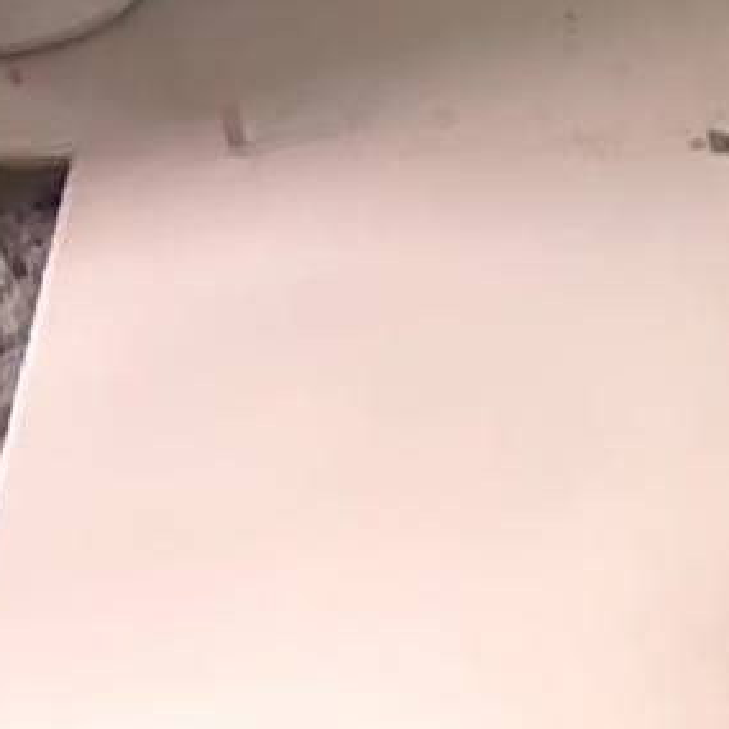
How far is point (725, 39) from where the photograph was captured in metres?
0.873

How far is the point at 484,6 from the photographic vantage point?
2.988 ft

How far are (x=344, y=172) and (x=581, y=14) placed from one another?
0.177 meters

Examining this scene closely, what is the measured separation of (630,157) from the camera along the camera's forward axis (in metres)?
0.821

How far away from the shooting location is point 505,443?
2.250 ft

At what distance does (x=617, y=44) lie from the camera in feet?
2.888

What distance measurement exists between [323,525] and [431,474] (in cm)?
4.7

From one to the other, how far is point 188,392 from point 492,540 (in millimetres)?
145

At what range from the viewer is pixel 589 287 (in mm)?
740

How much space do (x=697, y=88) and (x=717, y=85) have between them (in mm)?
10

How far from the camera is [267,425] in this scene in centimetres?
70.0

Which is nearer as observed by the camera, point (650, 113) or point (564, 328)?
point (564, 328)

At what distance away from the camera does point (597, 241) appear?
2.517ft

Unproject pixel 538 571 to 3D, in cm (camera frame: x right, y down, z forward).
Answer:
(6.3, 7.6, 65.0)

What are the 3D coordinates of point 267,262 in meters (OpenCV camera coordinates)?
(-0.043, -0.046, 0.768)

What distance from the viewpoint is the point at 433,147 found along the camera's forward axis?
32.21 inches

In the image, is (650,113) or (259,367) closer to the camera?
(259,367)

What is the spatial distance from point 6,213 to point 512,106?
253 mm

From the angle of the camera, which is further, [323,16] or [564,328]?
[323,16]

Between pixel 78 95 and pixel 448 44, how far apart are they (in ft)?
0.637

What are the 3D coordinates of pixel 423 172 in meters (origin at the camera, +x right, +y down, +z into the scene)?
(0.027, -0.089, 0.803)
